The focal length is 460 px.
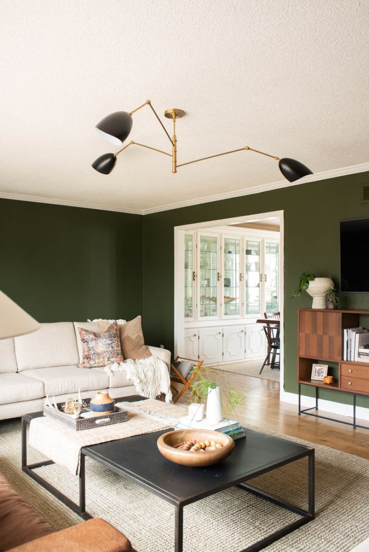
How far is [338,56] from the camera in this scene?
2.36 m

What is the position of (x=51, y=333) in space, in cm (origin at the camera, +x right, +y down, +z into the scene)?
(-140, 60, 486)

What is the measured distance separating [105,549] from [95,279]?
222 inches

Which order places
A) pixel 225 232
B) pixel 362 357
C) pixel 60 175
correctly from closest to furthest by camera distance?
pixel 362 357
pixel 60 175
pixel 225 232

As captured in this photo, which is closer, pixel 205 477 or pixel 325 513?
pixel 205 477

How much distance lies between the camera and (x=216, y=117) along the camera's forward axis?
10.6 feet

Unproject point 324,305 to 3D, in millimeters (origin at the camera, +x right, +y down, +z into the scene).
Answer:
(1391, 290, 4594)

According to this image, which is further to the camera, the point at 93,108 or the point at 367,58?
the point at 93,108

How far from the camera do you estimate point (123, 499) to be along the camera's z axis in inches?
107

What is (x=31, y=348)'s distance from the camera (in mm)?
4656

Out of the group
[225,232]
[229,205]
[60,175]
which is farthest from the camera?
[225,232]

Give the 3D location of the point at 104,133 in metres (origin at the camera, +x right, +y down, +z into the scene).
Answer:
(-0.42, -0.75, 2.42)

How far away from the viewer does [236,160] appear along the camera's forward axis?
433 cm

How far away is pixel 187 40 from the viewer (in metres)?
2.21

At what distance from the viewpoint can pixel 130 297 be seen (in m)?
7.18

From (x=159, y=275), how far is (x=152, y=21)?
5.11 m

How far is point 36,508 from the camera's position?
259cm

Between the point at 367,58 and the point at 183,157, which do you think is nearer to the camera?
the point at 367,58

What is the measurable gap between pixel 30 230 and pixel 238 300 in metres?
3.69

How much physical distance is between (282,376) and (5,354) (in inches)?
118

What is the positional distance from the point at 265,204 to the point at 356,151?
1.54 meters

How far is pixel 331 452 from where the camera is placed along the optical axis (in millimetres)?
3520

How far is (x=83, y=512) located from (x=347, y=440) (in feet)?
7.65
